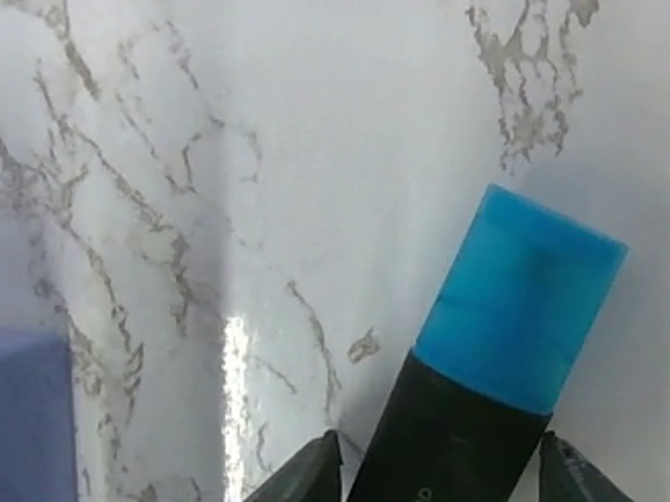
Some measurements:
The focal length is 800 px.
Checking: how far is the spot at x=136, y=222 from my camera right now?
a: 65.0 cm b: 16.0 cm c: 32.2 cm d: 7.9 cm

b

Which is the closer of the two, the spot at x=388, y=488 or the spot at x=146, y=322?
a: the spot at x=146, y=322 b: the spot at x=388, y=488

b

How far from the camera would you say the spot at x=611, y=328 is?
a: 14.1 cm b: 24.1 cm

a

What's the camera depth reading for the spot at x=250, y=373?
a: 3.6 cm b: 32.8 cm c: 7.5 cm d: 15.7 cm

d

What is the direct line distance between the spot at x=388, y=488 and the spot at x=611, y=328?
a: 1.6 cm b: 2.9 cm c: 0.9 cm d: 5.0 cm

d

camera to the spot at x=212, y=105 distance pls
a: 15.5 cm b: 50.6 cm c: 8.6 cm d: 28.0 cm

a

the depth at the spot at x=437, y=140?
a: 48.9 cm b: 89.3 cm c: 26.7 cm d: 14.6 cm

d

